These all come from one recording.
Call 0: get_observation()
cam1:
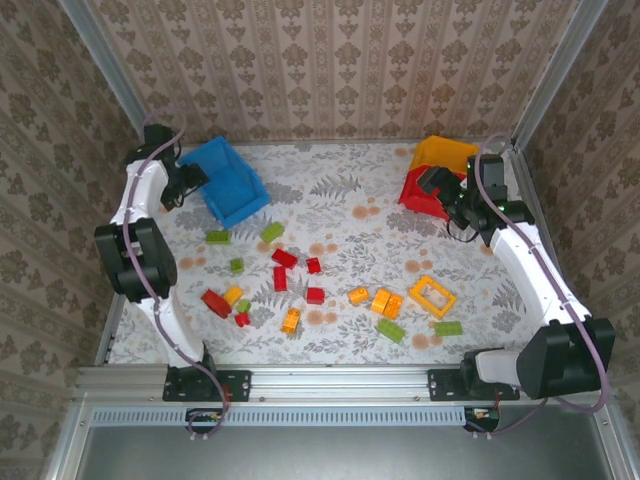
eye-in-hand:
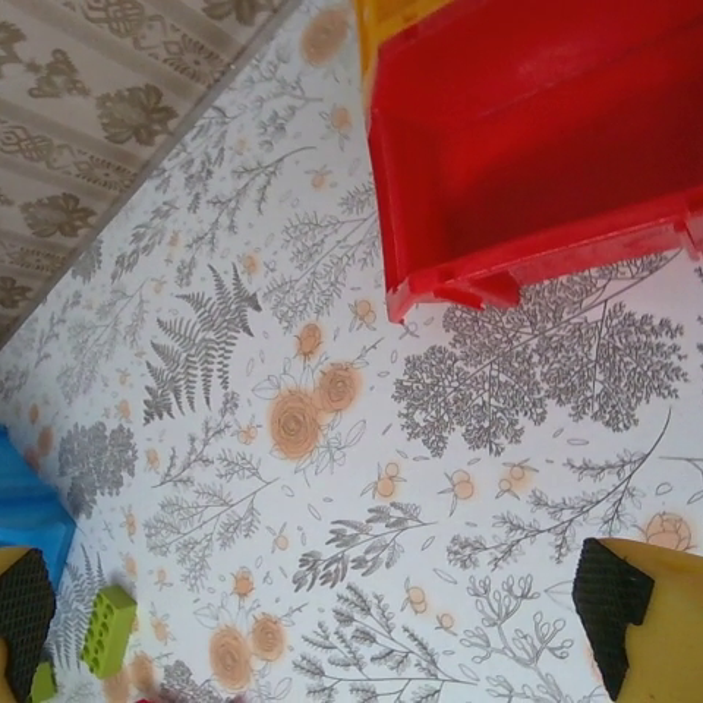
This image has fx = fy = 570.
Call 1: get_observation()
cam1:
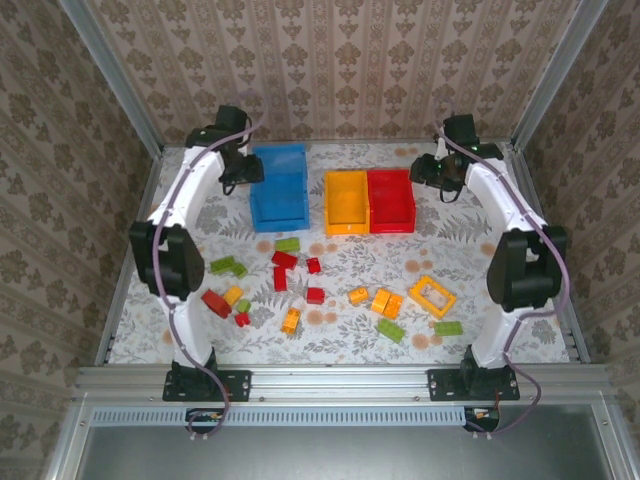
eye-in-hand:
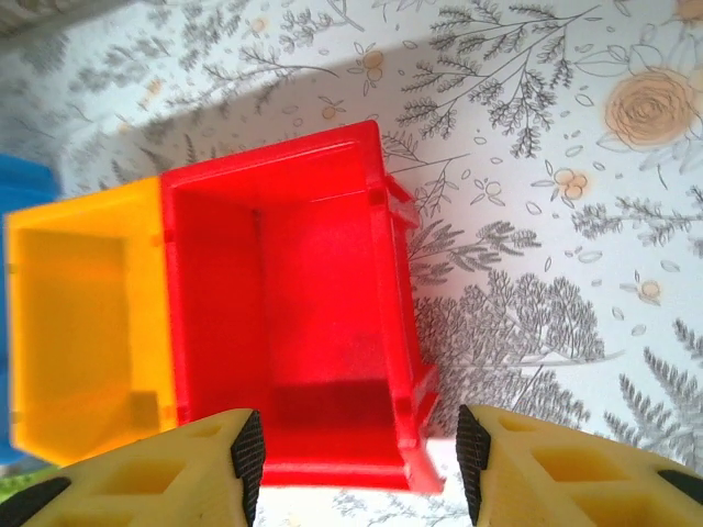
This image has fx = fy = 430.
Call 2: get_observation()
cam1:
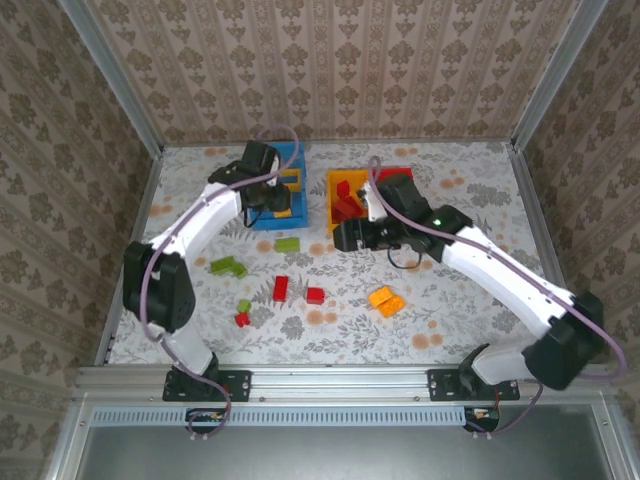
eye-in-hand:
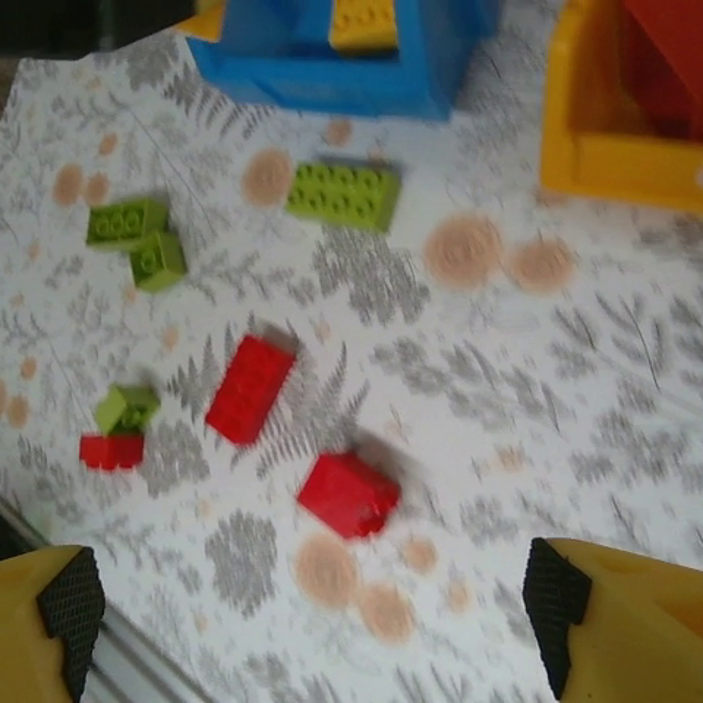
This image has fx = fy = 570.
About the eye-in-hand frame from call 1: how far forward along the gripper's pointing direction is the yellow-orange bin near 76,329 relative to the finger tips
16.8 cm or so.
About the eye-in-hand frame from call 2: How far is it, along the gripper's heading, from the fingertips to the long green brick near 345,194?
26.5 cm forward.
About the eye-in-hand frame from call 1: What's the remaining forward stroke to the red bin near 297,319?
16.6 cm along the approach axis.
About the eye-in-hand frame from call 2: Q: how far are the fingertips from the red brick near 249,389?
25.5 cm in a straight line.
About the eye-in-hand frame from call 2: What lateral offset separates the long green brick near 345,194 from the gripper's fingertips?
2.3 cm to the right or so.
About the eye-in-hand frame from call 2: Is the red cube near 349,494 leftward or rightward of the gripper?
Right, no doubt.
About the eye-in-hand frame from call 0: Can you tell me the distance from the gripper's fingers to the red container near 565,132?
It's 27.1 cm.
